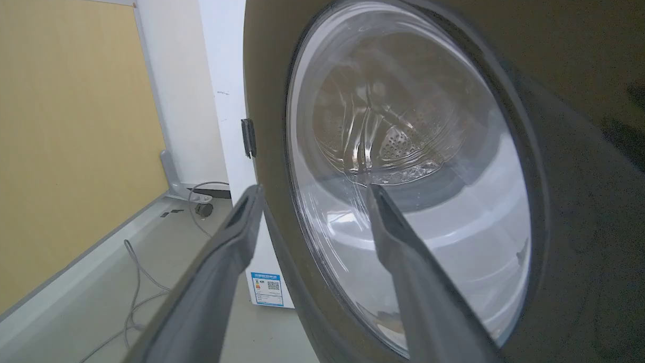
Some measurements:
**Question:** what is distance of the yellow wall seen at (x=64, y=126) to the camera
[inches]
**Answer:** Approximately 26.3 inches

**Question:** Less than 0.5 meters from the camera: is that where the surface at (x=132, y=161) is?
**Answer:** No

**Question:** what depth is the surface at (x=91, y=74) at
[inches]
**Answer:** Approximately 28.4 inches

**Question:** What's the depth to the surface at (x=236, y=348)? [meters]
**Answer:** Approximately 0.582 meters

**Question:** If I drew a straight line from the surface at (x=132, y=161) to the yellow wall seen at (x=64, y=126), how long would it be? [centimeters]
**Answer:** Approximately 24.6 centimeters

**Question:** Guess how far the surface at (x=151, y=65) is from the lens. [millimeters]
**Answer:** Approximately 921 millimeters

